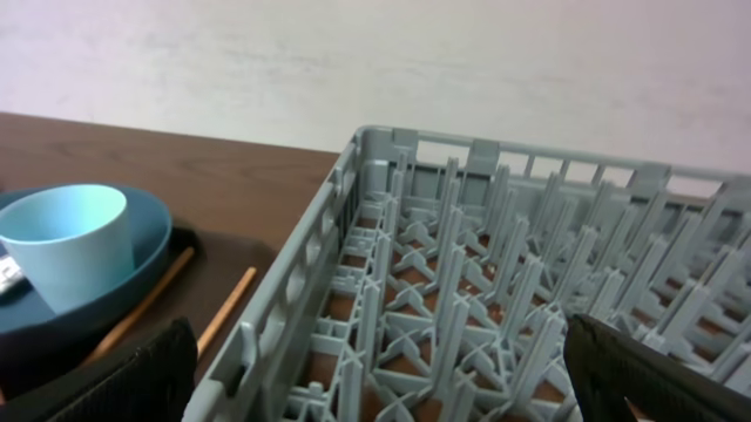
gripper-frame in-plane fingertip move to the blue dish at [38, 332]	207 millimetres left, 95 millimetres down
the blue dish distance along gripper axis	107 millimetres
